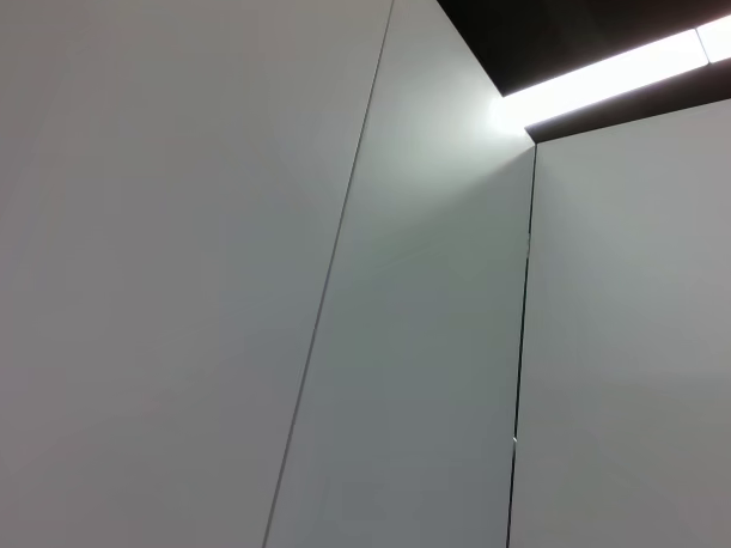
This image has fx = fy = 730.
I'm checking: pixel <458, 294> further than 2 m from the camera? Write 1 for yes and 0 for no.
0

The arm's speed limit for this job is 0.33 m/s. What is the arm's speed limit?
0.33 m/s

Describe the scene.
The view looks up at plain, pale grey wall panels with thin seams between them. A bright white light strip runs along a dark ceiling at the top right. No loose objects are in view.

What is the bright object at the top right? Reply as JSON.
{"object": "ceiling light strip"}

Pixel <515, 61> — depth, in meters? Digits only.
3.58

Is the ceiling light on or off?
The ceiling light is on.

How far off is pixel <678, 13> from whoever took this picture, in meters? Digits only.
3.12

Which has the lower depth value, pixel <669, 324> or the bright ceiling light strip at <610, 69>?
pixel <669, 324>

